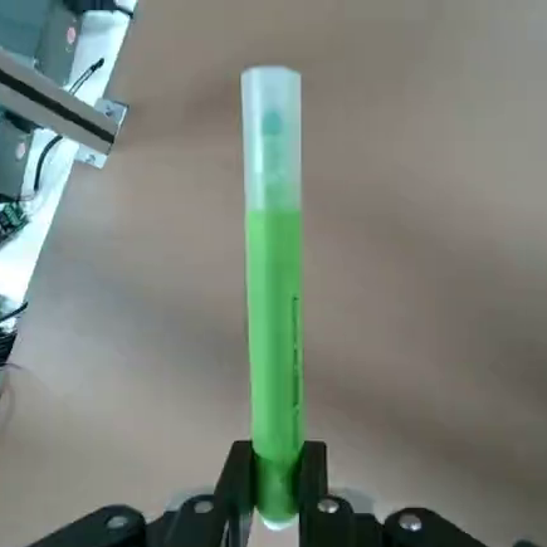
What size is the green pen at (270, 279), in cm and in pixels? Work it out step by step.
Real size ≈ 12.5 cm
Edge pixels: (270, 67), (272, 523)
Apparent size = √((272 − 270)² + (523 − 67)²) = 456 px
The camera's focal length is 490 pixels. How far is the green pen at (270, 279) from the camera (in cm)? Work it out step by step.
Distance = focal length × real size / apparent size = 490 × 12.5 / 456 = 13.4 cm
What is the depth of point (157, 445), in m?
0.56
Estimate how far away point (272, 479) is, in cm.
14.1
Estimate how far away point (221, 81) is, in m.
0.54
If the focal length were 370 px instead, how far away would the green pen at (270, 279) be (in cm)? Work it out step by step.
Distance = focal length × real size / apparent size = 370 × 12.5 / 456 = 10.1 cm
